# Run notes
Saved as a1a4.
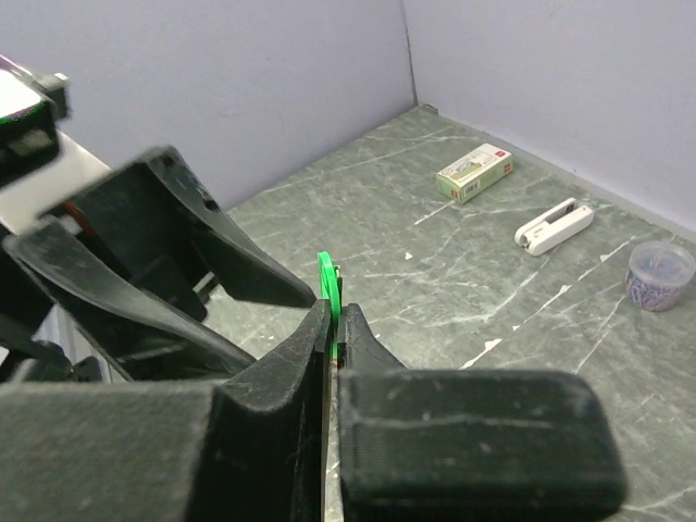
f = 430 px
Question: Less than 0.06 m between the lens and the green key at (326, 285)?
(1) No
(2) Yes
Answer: 1

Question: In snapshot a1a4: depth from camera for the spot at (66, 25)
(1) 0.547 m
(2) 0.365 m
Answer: 1

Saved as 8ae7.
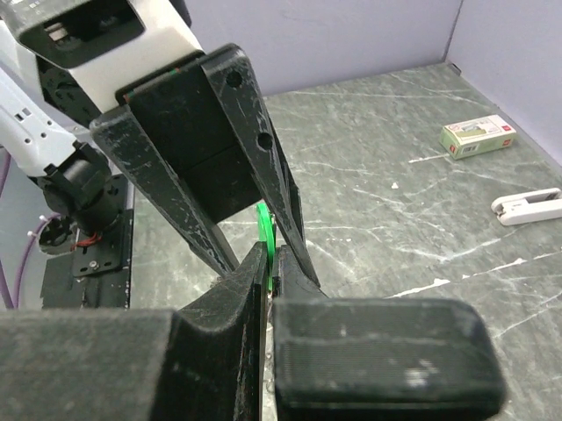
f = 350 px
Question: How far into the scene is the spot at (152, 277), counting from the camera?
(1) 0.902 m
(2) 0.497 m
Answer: 2

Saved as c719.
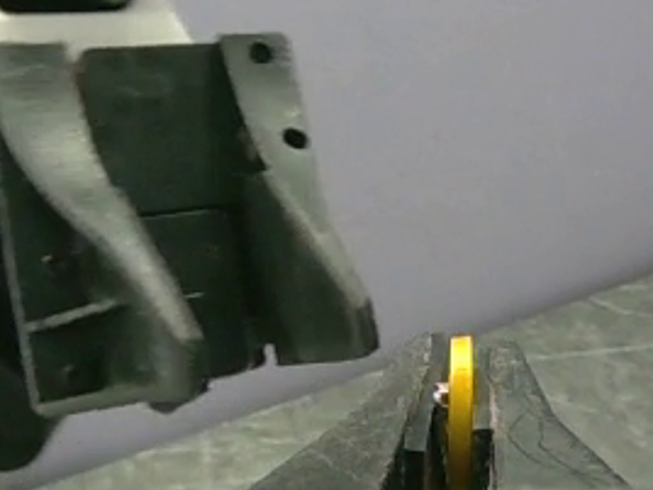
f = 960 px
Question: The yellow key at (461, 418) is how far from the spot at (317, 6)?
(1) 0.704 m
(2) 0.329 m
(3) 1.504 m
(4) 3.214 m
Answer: 1

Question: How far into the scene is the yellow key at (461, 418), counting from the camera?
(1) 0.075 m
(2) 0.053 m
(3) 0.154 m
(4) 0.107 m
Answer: 4

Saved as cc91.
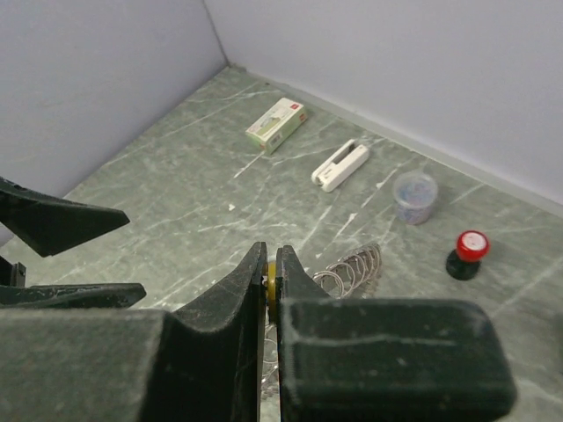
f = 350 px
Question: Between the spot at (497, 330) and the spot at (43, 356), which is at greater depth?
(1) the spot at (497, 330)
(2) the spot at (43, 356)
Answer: 1

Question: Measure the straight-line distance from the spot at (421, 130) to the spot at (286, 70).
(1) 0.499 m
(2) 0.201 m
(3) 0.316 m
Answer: 3

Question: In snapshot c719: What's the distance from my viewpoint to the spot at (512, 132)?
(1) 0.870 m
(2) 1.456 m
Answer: 1

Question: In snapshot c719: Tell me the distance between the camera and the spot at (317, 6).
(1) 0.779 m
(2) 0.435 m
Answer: 1

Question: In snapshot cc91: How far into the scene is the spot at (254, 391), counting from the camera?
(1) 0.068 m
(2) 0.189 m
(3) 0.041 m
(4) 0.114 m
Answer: 1

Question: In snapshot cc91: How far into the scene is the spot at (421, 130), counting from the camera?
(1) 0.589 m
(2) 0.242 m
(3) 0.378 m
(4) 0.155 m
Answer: 1

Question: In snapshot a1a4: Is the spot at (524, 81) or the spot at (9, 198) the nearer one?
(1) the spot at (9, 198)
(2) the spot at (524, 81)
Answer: 1

